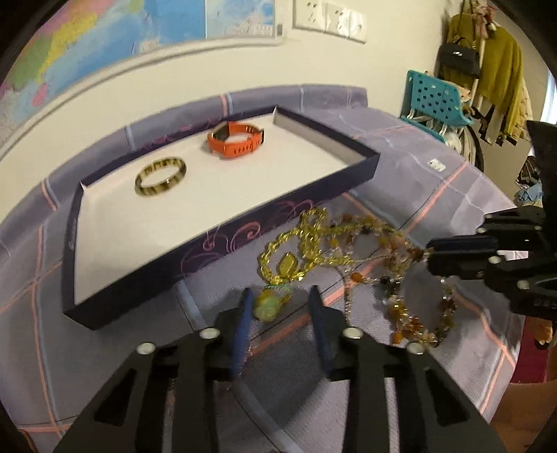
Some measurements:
Given 40 cm, is point 163,133 nearer the camera than that? Return a boolean.
True
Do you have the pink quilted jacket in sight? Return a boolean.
False
Locate any cloth with one point.
434,194
At which pixel can you see the tray, and how far away, in cm?
222,237, 13.1 cm
